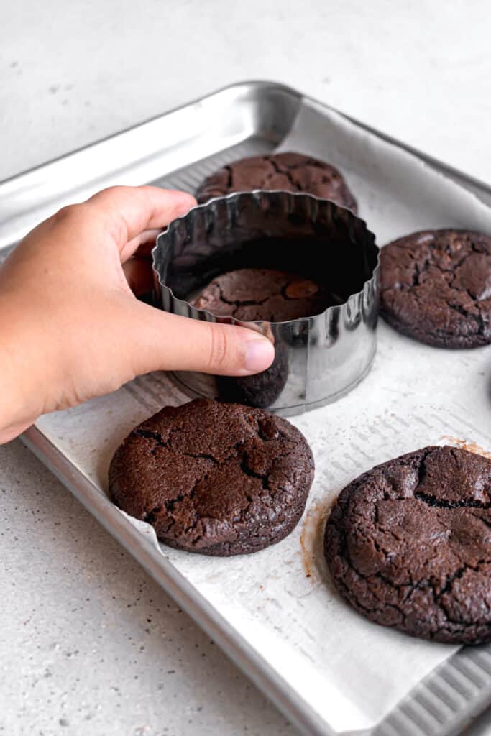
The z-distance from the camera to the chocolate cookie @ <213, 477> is 0.486 m.
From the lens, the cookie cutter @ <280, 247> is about 0.588 m away.
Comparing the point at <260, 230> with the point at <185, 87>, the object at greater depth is the point at <185, 87>.
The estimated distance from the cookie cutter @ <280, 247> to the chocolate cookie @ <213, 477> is 0.143 m.
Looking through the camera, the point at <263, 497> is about 0.479 m away.
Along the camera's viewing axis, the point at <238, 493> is 0.480 m out.
